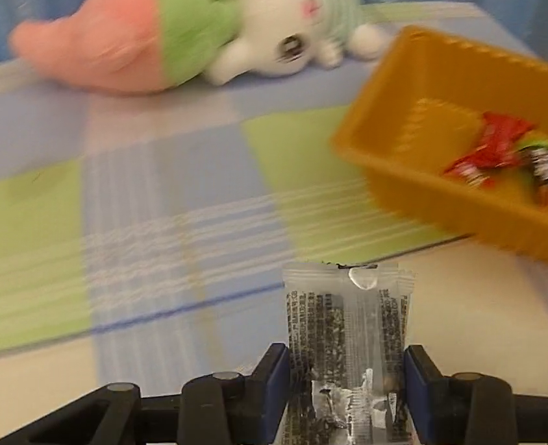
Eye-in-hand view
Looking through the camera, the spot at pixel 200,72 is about eighteen inches away.
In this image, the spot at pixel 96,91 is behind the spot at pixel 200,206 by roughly five inches.
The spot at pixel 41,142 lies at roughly seventeen inches from the camera.
